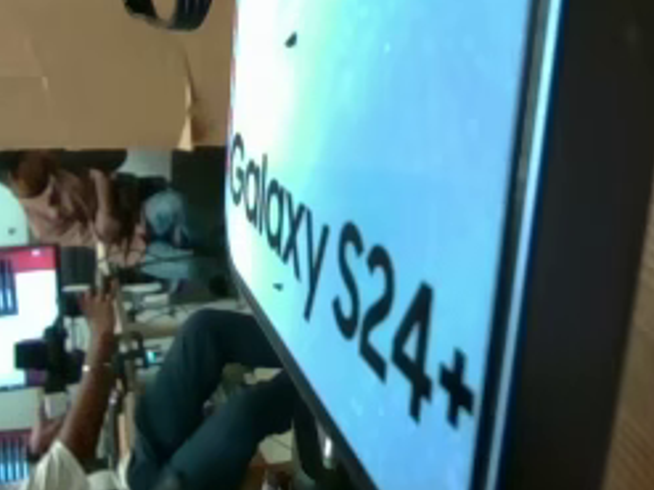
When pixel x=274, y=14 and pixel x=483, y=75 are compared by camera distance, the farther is pixel x=274, y=14.
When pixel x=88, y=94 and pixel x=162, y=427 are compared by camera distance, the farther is pixel x=162, y=427.
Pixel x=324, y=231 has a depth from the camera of seven centimetres.
